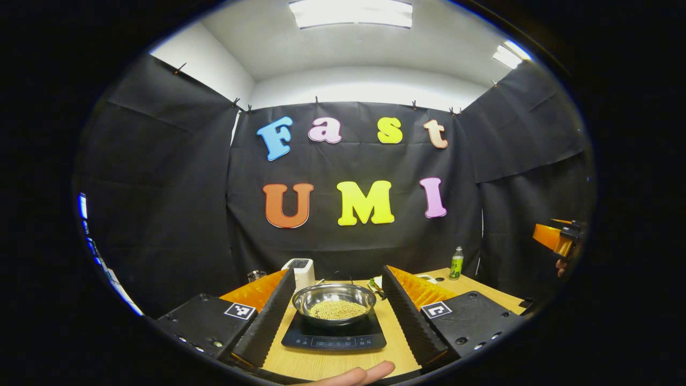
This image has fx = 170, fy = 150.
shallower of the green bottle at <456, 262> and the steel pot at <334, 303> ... the steel pot
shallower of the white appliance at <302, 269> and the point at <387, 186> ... the white appliance at <302, 269>
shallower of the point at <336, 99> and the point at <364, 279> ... the point at <364, 279>
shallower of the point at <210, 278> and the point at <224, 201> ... the point at <210, 278>
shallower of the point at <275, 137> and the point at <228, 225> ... the point at <228, 225>
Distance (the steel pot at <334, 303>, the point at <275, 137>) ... 117.9 centimeters
